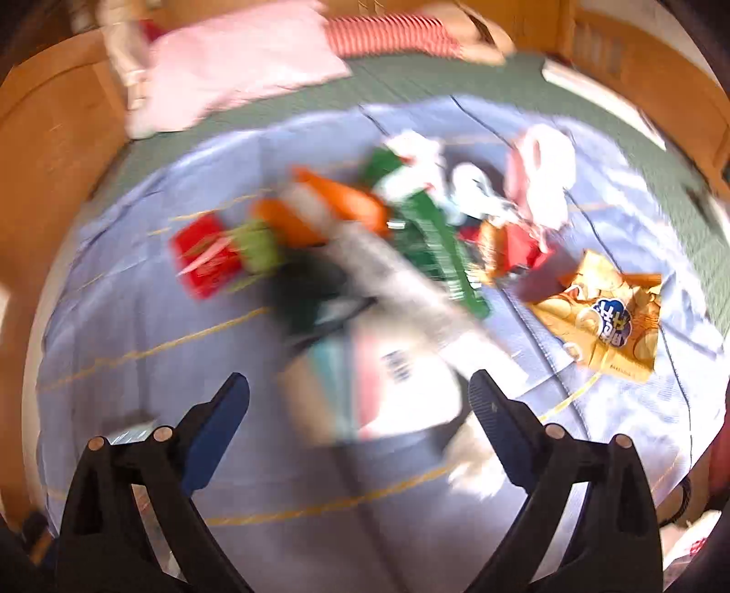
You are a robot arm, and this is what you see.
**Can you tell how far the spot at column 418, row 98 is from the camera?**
About 42 cm

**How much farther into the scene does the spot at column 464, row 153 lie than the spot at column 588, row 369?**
About 14 cm

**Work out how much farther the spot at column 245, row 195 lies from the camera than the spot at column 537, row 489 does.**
About 27 cm

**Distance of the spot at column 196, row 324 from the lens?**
About 23 cm

